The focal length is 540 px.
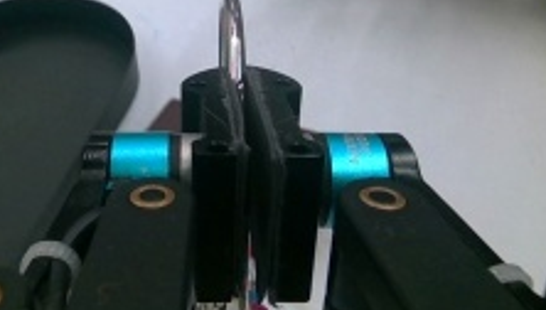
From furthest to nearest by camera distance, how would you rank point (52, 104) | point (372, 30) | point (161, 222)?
point (372, 30)
point (52, 104)
point (161, 222)

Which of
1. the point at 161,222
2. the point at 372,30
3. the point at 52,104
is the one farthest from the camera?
the point at 372,30

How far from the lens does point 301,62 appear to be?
0.408m

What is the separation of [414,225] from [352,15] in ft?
1.316

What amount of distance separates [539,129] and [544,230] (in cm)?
8.1

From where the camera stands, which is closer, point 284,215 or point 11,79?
point 284,215

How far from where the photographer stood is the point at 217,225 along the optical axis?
0.087 metres

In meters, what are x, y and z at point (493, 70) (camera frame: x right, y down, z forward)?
(0.160, -0.064, 0.418)

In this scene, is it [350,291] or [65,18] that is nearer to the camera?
[350,291]

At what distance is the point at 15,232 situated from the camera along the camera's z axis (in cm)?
29.4

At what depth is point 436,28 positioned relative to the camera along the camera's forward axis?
446 mm

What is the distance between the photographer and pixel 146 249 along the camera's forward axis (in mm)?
62

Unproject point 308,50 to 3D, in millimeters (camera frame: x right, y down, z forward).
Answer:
(26, -81, 417)

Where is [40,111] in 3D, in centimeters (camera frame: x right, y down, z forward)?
(-16.3, -3.0, 35.5)

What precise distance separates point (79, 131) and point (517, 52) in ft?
1.088

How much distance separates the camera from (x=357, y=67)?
409 mm

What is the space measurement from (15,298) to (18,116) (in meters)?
0.333

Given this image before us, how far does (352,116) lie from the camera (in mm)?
376

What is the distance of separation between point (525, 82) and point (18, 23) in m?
0.388

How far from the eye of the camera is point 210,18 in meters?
0.435

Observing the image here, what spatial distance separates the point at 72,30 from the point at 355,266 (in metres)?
0.391

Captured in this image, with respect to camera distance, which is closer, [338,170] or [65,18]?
[338,170]

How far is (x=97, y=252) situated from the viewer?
0.201 ft
